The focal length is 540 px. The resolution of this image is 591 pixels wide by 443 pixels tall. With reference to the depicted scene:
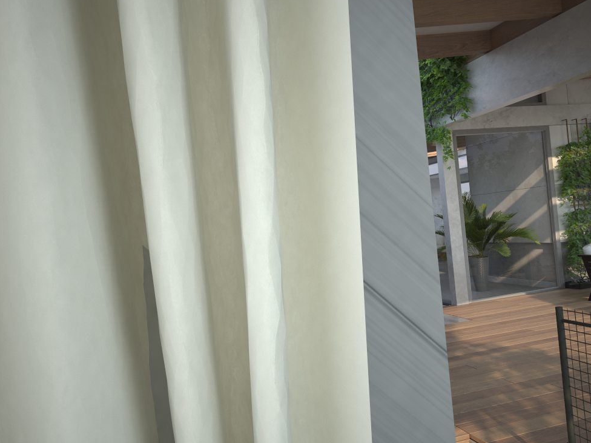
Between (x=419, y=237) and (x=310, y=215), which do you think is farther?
(x=419, y=237)

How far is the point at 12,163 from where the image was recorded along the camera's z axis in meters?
0.49

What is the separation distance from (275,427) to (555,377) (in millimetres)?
4523

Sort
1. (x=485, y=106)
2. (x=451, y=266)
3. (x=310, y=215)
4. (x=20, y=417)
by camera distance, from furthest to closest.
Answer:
1. (x=451, y=266)
2. (x=485, y=106)
3. (x=310, y=215)
4. (x=20, y=417)

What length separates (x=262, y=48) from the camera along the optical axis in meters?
0.55

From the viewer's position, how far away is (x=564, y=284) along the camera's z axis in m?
8.67

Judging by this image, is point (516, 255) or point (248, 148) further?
point (516, 255)

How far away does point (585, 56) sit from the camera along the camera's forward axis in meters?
5.42

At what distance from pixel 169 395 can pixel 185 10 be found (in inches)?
17.0

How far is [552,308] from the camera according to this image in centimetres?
716

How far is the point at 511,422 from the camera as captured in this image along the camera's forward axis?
356 cm

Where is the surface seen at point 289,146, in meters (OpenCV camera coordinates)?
(-0.01, -0.09, 0.66)

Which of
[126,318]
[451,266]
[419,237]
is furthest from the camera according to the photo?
[451,266]

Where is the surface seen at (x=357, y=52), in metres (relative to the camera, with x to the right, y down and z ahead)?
(0.09, -0.24, 0.77)

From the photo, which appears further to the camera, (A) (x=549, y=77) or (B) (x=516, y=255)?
(B) (x=516, y=255)

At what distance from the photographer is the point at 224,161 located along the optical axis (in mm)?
643

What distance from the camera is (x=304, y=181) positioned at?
65cm

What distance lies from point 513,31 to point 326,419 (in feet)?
22.3

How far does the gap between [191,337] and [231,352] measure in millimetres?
126

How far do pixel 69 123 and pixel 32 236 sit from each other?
0.36 ft

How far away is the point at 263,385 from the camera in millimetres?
549

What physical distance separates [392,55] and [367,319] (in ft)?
1.25

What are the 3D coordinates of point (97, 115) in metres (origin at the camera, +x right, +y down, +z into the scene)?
(-0.22, -0.12, 0.60)
